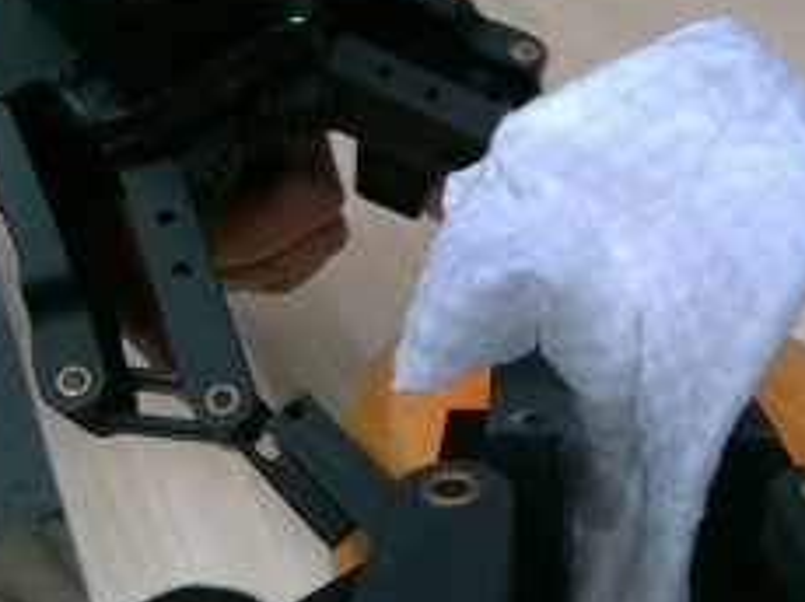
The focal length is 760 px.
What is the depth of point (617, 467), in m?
0.083
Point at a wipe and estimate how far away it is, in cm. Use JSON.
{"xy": [638, 292], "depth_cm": 8.1}
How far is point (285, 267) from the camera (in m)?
0.195
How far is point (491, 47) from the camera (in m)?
0.158
